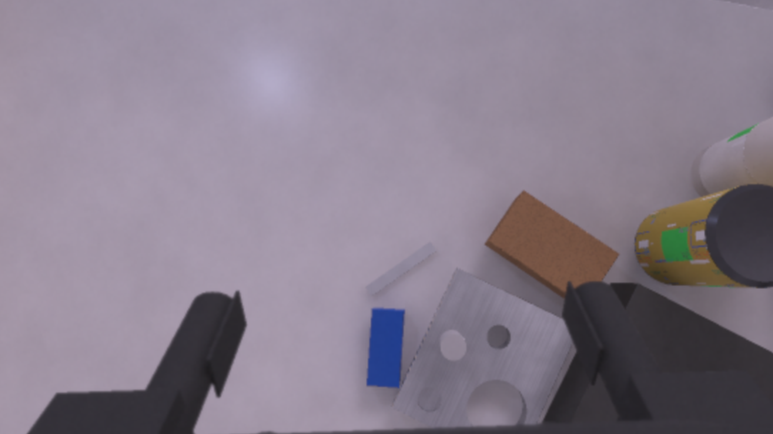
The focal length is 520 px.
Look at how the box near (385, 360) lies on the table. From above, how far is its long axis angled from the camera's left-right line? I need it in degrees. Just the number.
86

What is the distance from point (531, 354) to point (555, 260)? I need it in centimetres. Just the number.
8.0

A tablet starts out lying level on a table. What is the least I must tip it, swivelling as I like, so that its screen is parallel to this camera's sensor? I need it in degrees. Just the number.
8

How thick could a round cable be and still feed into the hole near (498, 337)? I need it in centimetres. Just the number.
2.0

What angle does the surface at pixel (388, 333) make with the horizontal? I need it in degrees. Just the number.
0

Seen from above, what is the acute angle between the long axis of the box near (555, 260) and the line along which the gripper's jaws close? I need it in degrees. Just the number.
36

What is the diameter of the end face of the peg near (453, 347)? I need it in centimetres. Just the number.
2.0

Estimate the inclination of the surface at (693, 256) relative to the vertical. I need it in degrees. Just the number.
0

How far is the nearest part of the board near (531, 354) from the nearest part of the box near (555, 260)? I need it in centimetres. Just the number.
1.5

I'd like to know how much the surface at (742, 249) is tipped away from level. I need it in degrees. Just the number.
0

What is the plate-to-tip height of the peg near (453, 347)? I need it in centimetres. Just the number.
3.2

